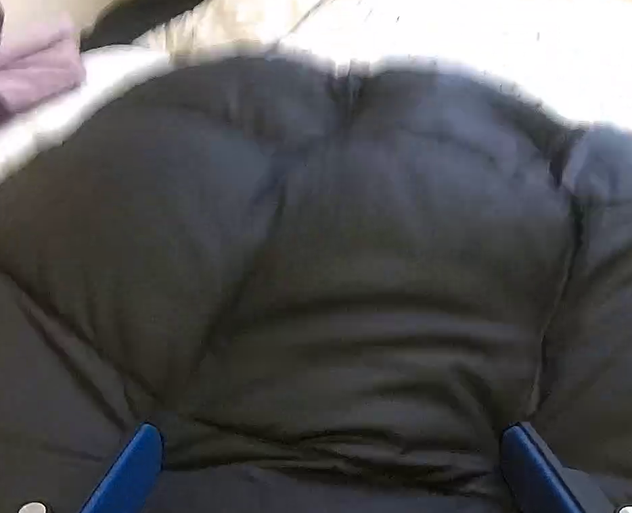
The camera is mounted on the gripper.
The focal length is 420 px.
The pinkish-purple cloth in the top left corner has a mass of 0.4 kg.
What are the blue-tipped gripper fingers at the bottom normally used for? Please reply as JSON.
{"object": "gripper fingers", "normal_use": "grasping and holding objects"}
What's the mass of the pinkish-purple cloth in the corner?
0.4 kg
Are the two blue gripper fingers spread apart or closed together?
The two blue gripper fingers are spread apart.
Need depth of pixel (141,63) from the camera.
Looks like 23 in.
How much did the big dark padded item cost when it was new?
I can't tell its price from the photo.
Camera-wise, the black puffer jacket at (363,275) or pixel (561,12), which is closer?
I'd say the black puffer jacket at (363,275).
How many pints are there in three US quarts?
There are six US pints in three US quarts.
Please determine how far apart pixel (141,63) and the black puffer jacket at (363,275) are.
Straight line: 26 in.
